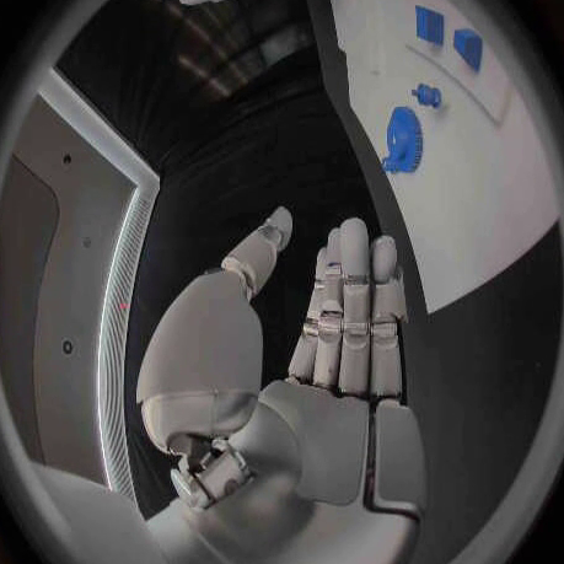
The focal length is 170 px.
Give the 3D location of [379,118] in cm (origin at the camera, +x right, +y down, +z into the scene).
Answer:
(15.1, -20.4, 18.7)

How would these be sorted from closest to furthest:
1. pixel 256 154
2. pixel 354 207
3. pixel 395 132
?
pixel 395 132 < pixel 354 207 < pixel 256 154

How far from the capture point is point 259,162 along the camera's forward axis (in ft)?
3.277

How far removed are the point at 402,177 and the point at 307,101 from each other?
1282 mm

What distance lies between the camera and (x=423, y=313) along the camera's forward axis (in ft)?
0.625

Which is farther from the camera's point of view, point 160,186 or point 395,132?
point 160,186

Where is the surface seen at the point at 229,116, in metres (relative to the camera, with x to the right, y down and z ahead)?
(-0.472, -1.204, 1.186)

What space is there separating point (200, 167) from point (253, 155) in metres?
0.598

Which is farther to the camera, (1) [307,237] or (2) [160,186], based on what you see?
(2) [160,186]

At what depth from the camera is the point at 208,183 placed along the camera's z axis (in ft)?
3.845

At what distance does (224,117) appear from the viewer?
1.193 meters

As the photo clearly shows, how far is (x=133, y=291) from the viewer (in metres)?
1.323

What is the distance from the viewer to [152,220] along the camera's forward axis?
1469 millimetres

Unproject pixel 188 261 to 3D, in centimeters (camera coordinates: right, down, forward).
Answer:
(-65.5, -12.1, 106.2)

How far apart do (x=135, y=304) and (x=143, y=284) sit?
8.18 inches

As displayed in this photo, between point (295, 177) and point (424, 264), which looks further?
point (295, 177)

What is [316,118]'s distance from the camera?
91.8cm

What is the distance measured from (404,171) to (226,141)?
1508 mm

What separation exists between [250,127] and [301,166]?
667 mm

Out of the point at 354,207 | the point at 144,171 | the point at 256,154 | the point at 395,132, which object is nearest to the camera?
the point at 395,132

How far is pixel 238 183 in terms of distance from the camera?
3.374 feet

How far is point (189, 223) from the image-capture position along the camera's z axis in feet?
3.779

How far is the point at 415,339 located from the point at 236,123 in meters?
1.709
